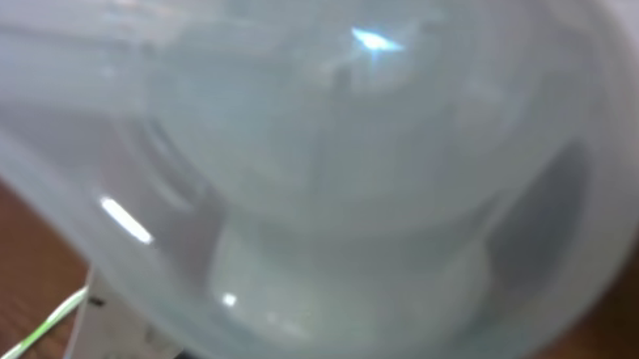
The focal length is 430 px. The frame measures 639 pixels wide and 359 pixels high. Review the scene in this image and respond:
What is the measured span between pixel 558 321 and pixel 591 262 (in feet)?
0.189

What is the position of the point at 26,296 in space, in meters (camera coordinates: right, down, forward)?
(-0.328, 0.132, 0.492)

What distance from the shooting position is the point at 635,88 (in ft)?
1.092

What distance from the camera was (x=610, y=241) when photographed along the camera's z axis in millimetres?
338

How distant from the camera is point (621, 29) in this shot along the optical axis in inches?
11.70

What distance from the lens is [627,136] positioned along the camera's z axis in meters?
0.352

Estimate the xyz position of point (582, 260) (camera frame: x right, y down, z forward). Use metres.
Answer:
(0.219, 0.067, 0.336)

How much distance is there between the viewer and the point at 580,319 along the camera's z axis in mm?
316

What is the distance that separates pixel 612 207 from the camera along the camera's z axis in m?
0.347

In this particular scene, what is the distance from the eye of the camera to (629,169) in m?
0.355

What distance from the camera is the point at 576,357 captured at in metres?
0.299

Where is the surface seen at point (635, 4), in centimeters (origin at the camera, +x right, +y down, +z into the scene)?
(21.8, -12.0, 27.9)

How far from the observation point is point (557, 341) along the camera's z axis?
1.019ft
